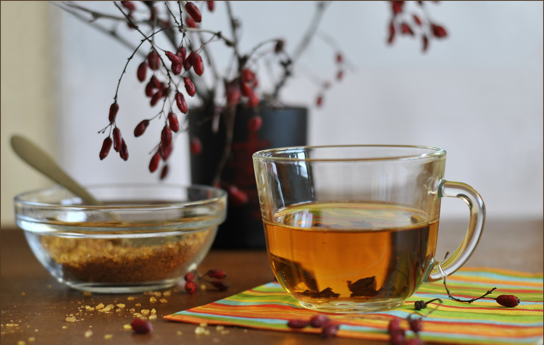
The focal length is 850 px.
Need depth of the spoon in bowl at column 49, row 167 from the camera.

49.2 cm.

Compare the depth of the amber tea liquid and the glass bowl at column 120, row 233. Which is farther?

It's the glass bowl.

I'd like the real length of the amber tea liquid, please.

It comes to about 7.4 cm.

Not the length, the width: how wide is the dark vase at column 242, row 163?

My estimate is 7.3 cm.

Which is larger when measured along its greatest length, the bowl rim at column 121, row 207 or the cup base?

The bowl rim is larger.

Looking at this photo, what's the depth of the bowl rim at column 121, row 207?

That's 43.4 cm.

